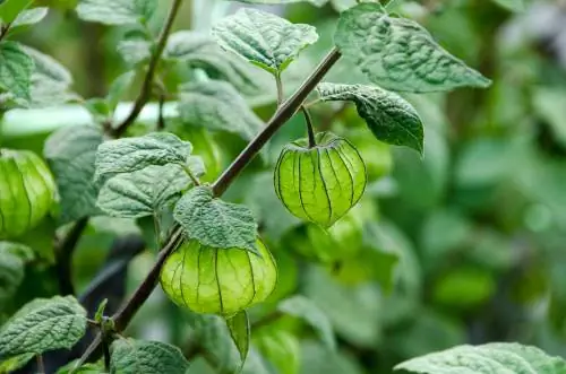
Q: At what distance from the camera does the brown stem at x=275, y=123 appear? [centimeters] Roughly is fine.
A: I'd say 43 cm.
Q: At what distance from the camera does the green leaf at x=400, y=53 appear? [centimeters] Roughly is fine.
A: I'd say 40 cm.
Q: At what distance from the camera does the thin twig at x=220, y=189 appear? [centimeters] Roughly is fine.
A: I'd say 44 cm.
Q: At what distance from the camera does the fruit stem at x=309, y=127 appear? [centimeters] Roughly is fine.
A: I'd say 43 cm.
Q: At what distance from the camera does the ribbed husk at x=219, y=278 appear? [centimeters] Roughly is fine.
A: I'd say 42 cm.
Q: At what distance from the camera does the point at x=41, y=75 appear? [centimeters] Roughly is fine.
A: I'd say 54 cm.
